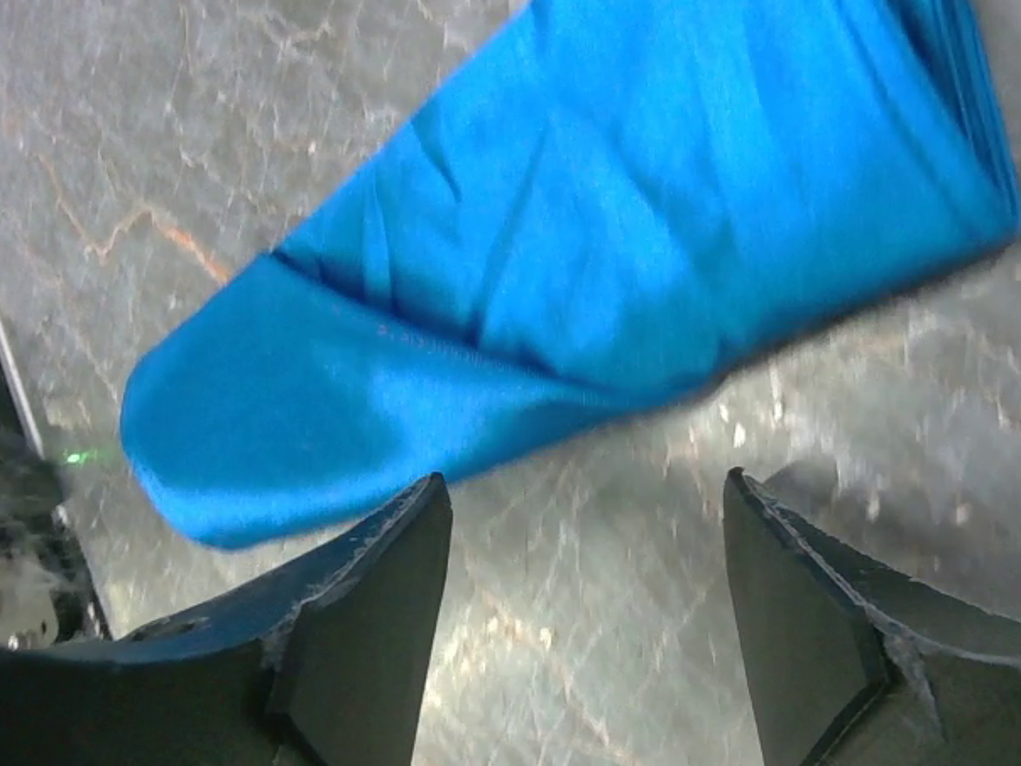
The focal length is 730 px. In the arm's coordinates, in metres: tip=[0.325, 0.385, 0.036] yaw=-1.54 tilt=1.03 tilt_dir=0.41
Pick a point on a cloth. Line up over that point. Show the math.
Cloth: pixel (688, 169)
Going straight down, the gripper lands at: (646, 482)
Offset right in the image ≈ 0.020 m
Offset up in the image ≈ 0.064 m
Image right, in the arm's axes = (cos(yaw), sin(yaw)) = (cos(-1.54), sin(-1.54)) = (0.031, -1.000)
Image up, in the arm's axes = (-sin(yaw), cos(yaw)) = (1.000, 0.031)
Move = offset right * image right + offset up * image up = 0.020 * (0.031, -1.000) + 0.064 * (1.000, 0.031) = (0.065, -0.018) m
Goal = tip + move = (0.325, 0.385) + (0.065, -0.018) = (0.390, 0.367) m
Distance to move = sqrt(0.065^2 + (-0.018)^2) = 0.067 m
Already lined up (within 0.02 m)? 0.067 >= 0.02, so no
